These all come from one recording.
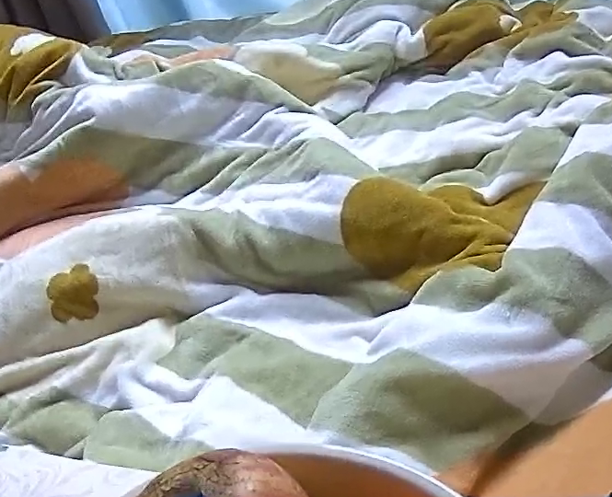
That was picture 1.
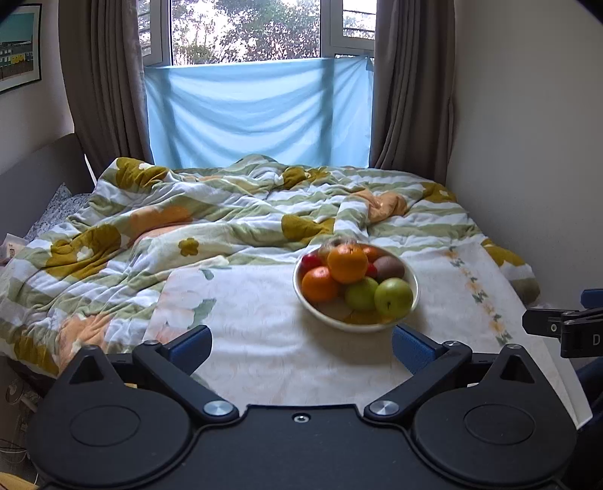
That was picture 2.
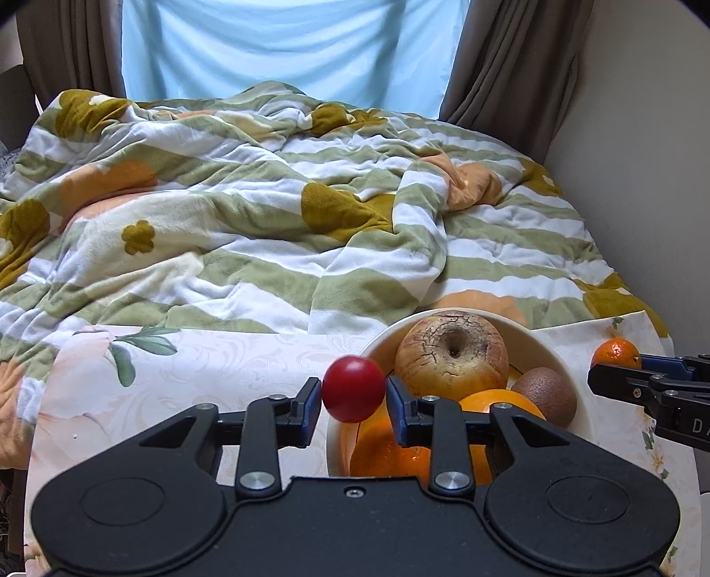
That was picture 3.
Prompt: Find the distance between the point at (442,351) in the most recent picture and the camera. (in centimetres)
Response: 18.0 cm

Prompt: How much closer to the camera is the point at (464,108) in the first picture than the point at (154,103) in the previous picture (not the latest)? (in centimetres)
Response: 45.6 cm

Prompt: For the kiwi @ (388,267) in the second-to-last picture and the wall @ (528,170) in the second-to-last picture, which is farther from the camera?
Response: the wall

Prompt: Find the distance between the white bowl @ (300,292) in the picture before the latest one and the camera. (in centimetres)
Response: 40.3 cm

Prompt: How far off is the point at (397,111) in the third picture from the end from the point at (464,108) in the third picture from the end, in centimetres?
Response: 9.3 cm

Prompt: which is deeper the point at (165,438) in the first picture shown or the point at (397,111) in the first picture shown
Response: the point at (397,111) in the first picture shown

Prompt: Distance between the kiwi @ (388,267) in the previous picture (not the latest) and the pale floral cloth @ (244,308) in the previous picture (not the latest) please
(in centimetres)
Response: 23.4 cm

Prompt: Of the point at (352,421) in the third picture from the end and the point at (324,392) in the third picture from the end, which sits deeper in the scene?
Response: the point at (324,392) in the third picture from the end

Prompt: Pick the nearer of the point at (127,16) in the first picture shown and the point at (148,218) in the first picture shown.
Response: the point at (148,218) in the first picture shown

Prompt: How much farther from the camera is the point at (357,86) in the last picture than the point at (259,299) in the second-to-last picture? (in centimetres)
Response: 64.9 cm

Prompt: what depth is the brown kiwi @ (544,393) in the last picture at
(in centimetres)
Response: 19.1 cm

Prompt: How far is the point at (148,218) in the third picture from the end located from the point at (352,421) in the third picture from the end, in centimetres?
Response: 36.8 cm

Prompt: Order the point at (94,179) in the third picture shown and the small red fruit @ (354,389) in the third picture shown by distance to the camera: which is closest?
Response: the small red fruit @ (354,389) in the third picture shown

